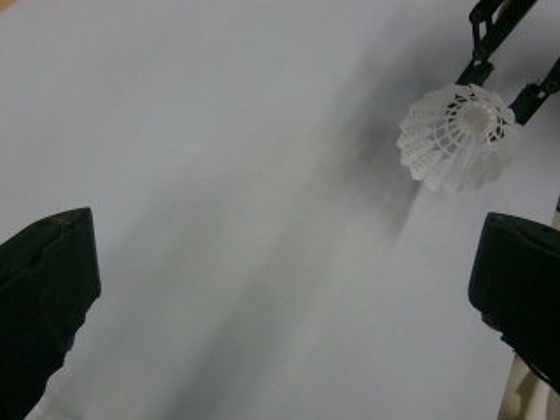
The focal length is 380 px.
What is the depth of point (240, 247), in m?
0.262
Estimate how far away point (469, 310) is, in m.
0.249
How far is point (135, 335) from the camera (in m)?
0.234
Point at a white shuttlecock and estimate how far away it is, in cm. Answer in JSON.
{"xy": [457, 142], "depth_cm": 23.9}
